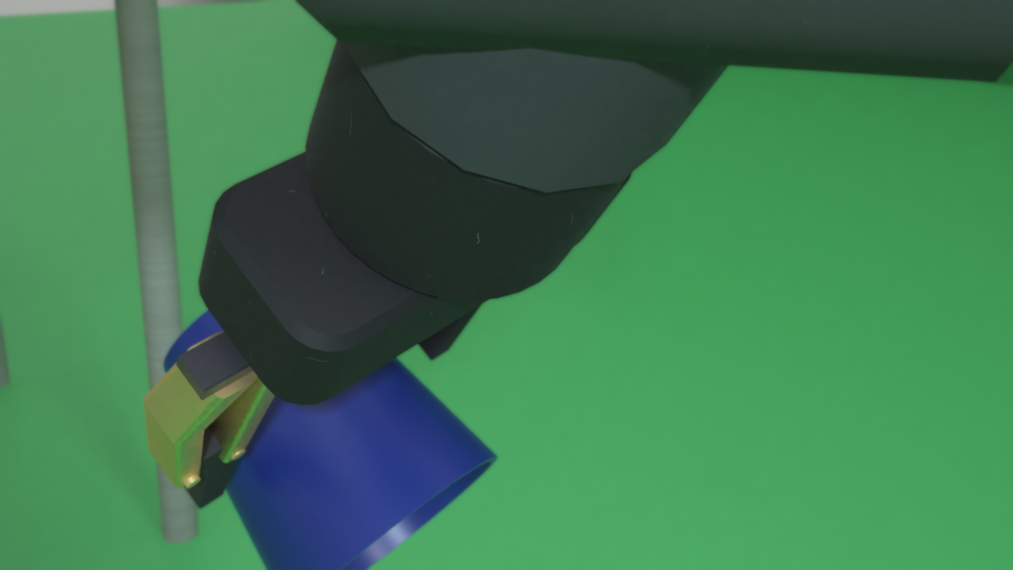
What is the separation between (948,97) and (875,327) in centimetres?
185.0

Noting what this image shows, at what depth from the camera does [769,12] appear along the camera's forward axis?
0.482 feet

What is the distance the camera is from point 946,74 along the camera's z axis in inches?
6.34

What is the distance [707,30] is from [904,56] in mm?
28

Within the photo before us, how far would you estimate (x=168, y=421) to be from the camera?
0.272 m

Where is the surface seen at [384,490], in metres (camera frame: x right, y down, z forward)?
(-0.039, 0.066, 0.353)

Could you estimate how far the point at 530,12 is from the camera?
0.515 feet

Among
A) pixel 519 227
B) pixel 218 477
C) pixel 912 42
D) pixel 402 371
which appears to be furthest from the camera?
pixel 402 371

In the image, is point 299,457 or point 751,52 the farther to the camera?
point 299,457

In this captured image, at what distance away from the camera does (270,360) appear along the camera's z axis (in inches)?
9.84

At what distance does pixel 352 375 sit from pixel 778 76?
10.292ft

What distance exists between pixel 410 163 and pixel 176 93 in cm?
263.2

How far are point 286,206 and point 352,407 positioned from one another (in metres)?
0.132

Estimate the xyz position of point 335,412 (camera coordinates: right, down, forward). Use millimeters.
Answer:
(-57, 42, 364)

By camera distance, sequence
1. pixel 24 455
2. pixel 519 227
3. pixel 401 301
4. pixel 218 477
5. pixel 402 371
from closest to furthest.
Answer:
pixel 519 227
pixel 401 301
pixel 218 477
pixel 402 371
pixel 24 455

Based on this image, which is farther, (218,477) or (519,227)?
(218,477)

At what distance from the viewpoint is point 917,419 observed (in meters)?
1.125

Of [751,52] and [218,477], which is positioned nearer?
[751,52]

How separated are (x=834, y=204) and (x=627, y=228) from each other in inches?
16.52

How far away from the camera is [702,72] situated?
0.610 ft

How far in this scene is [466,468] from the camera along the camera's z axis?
36.7 centimetres

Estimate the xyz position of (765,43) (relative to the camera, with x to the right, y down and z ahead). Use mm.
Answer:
(37, -35, 158)

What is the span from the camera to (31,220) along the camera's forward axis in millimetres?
1675
